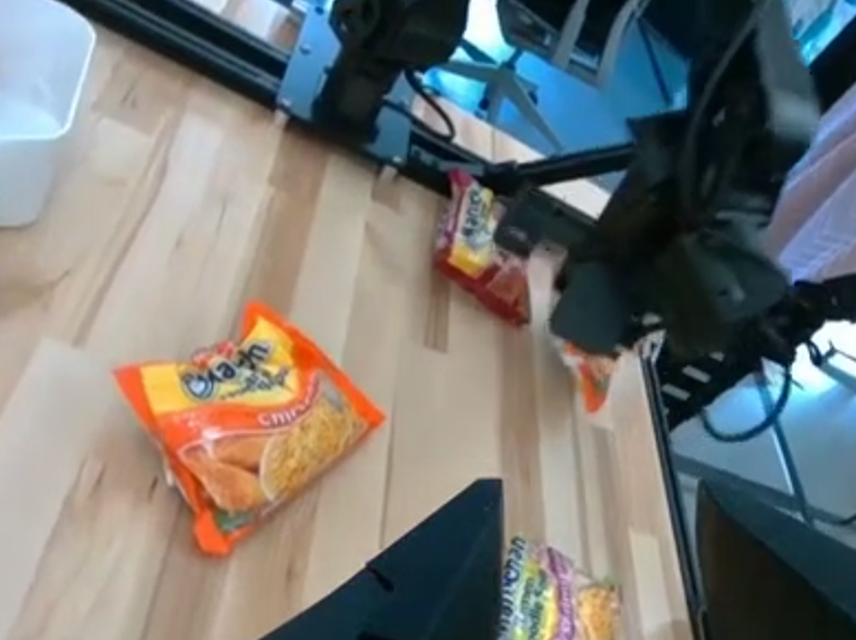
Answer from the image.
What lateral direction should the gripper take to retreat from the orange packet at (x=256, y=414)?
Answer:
right
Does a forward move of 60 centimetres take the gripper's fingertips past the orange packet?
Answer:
yes
